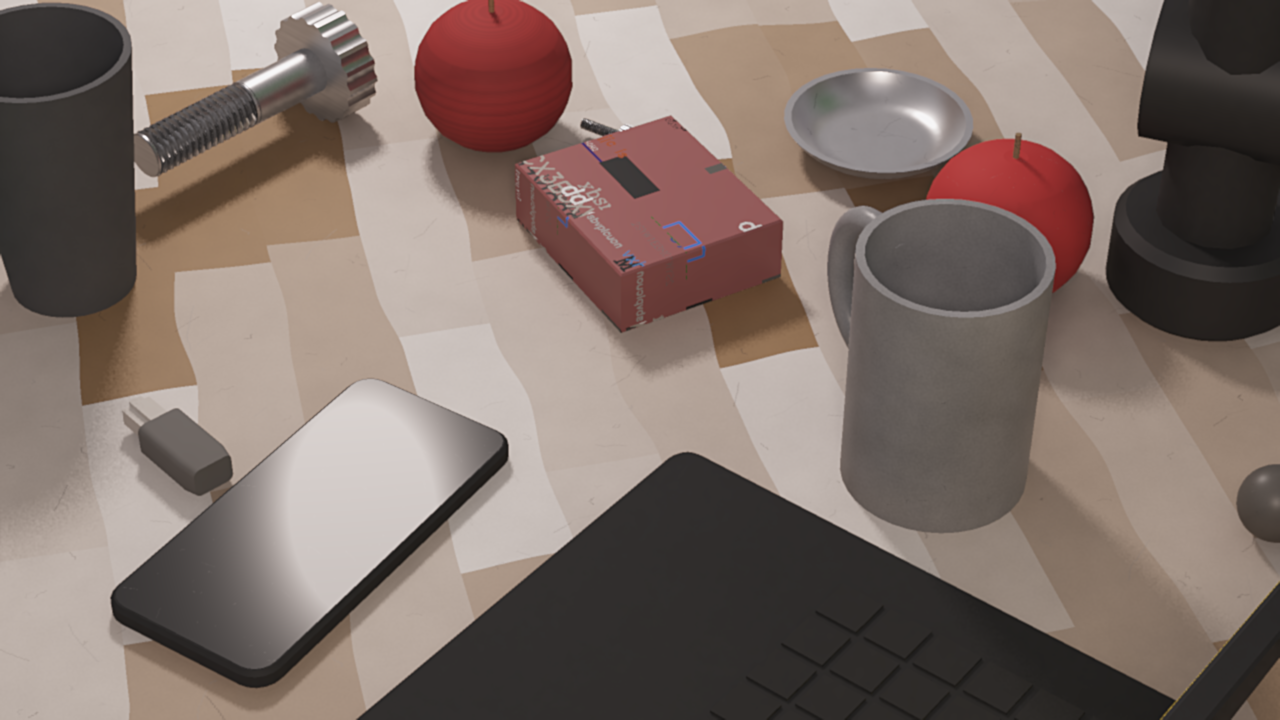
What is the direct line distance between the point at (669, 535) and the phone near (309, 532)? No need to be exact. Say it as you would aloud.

Twelve centimetres

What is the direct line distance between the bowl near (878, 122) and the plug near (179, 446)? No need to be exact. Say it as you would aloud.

Thirty-four centimetres

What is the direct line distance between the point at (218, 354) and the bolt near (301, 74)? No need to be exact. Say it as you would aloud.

Fifteen centimetres

